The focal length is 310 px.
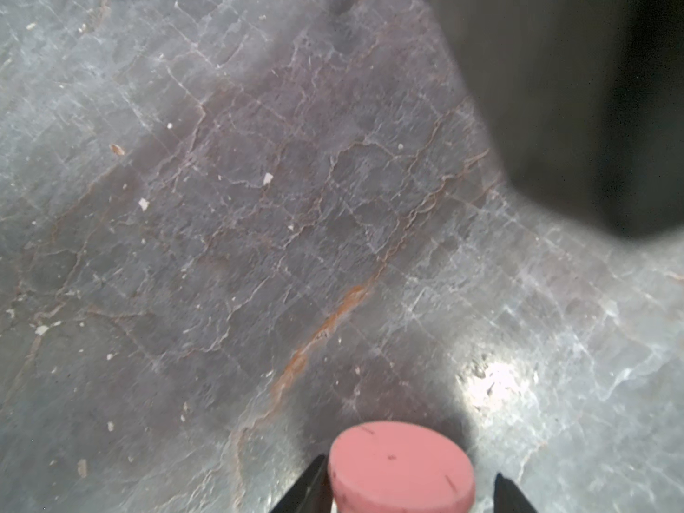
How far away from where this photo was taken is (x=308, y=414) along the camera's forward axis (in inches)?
4.24

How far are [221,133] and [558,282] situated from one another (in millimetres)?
117

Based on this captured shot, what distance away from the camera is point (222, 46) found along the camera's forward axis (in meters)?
0.092

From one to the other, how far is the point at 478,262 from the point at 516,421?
0.180ft

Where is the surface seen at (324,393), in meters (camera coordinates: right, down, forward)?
(-0.006, 0.044, 0.107)

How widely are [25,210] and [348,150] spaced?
9.8 centimetres

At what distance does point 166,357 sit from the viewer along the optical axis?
10.3cm

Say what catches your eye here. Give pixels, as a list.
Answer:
- pink-capped hourglass [401, 472]

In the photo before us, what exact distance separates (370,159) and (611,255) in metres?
0.087

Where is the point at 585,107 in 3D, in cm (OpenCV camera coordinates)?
(7.7, -4.4, 9.6)

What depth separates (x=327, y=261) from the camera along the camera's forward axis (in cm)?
10.1

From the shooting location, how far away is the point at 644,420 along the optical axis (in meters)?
0.104

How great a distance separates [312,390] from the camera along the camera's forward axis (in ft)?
0.350

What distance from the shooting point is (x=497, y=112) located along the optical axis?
0.096m

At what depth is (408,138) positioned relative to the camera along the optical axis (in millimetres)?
96
